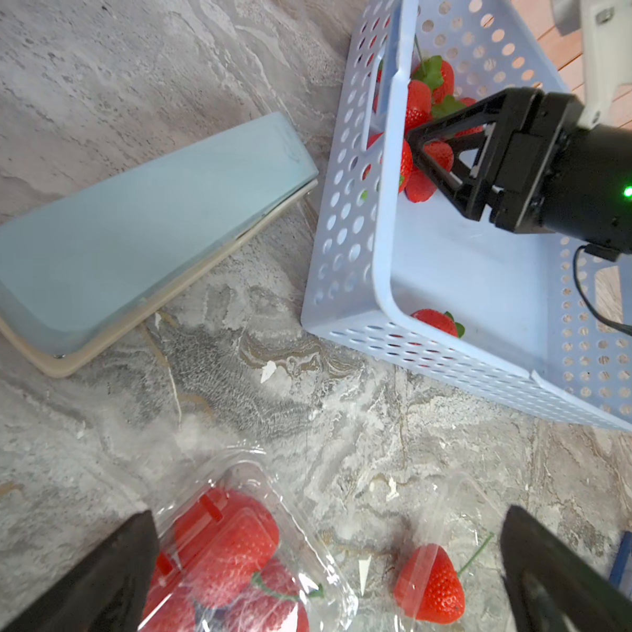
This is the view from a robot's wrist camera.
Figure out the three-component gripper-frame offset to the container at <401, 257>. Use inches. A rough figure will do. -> I'd say 2in right, 0in up and 8in forward.
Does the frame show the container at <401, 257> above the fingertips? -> Yes.
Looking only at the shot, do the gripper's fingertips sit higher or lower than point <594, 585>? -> In the shot, the gripper's fingertips appear higher than point <594, 585>.
